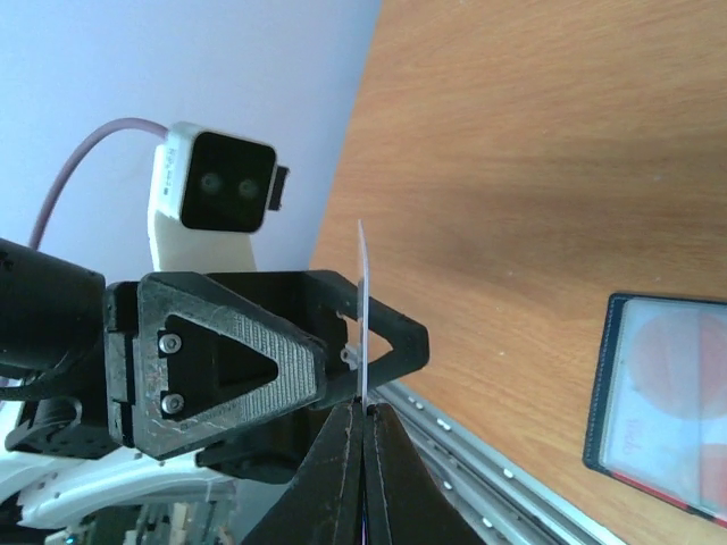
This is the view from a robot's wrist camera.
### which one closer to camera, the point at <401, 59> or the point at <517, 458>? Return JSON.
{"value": "point at <517, 458>"}

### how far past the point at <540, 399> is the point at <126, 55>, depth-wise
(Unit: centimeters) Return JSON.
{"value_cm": 28}

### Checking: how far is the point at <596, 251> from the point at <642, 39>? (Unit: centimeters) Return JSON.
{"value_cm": 14}

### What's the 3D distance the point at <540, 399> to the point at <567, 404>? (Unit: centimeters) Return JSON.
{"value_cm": 2}

